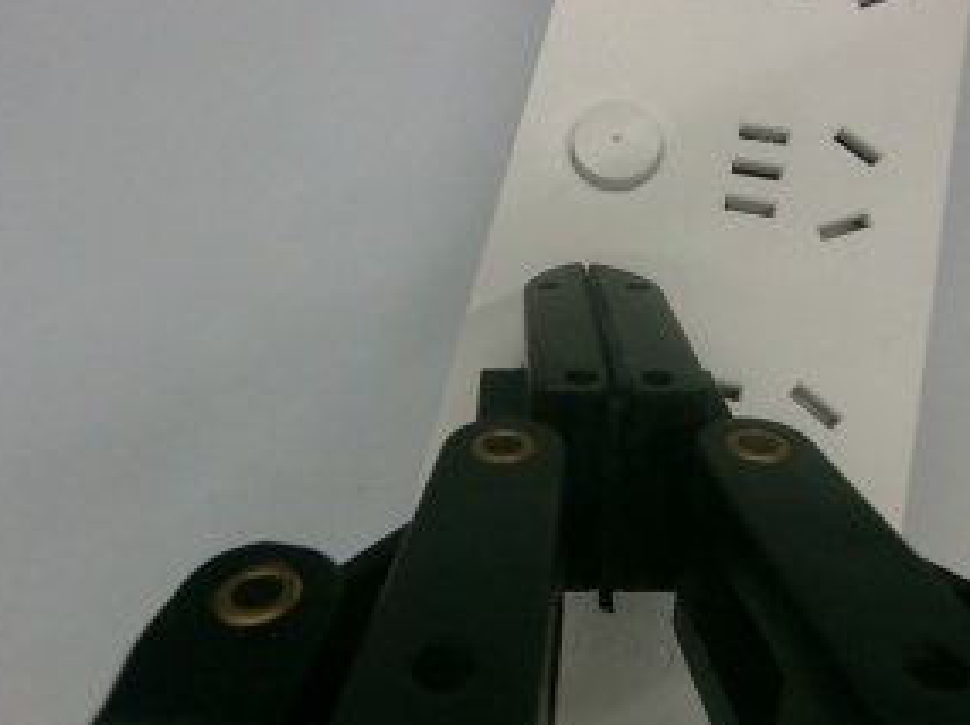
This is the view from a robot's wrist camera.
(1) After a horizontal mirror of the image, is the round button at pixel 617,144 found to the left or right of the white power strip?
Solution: right
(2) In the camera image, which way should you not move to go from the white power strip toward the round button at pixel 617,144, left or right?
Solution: right
